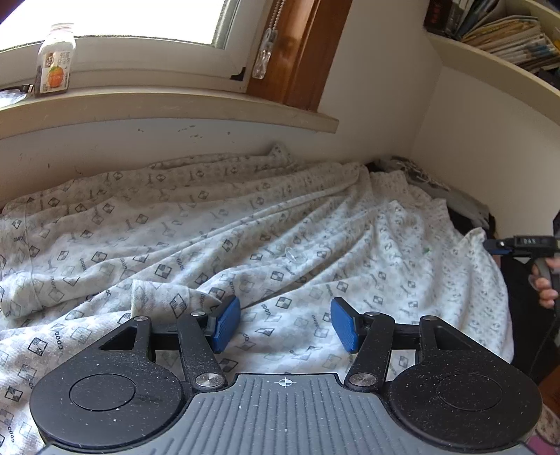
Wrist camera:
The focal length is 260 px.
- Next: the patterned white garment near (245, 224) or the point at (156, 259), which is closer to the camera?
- the point at (156, 259)
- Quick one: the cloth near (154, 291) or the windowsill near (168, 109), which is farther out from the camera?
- the windowsill
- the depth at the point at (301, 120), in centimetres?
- about 37.1 centimetres
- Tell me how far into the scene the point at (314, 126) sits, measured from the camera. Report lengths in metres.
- about 0.398 metres
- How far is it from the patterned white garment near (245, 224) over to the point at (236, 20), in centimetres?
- about 35.7 centimetres
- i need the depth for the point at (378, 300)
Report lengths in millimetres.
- about 213 millimetres
